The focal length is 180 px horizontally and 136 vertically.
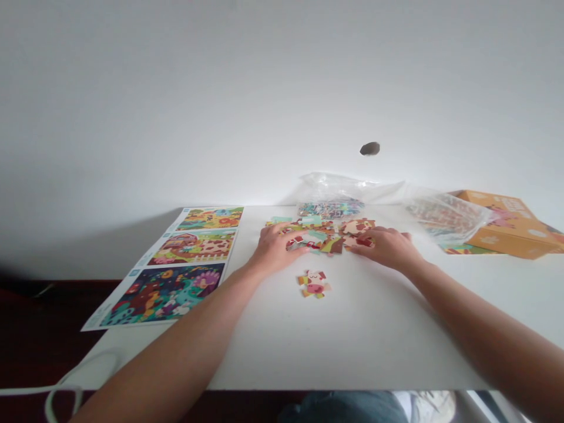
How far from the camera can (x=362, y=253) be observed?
0.340 meters

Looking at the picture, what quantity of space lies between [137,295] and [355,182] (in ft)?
1.741

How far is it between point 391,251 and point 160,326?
14.92 inches

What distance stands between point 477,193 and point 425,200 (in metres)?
0.193

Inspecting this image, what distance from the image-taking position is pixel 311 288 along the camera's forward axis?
311 mm

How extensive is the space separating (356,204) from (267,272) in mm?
312

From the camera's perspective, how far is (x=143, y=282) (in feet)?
1.188

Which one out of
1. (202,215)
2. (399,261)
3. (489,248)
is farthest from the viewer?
(202,215)

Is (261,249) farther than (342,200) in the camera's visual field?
No

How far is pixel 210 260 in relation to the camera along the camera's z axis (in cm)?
39.2

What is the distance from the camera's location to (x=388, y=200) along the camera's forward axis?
471 millimetres

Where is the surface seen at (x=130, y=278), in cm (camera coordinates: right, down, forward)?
(-27.4, 16.1, 37.3)

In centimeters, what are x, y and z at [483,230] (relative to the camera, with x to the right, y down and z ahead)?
(39.7, 5.1, 31.5)

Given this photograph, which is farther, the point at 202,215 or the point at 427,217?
the point at 202,215

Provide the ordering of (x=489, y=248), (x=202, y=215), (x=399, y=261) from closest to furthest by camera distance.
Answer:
(x=399, y=261) < (x=489, y=248) < (x=202, y=215)

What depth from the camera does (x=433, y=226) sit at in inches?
14.52

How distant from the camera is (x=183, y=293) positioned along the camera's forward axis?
33.2cm

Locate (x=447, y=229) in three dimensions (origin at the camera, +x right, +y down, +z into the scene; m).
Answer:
(0.346, 0.050, 0.343)

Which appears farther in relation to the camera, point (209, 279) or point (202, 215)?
point (202, 215)

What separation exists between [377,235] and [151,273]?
0.430m

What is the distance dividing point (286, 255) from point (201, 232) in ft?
0.804

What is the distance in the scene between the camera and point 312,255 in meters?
0.368

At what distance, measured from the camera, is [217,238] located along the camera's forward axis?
17.67 inches
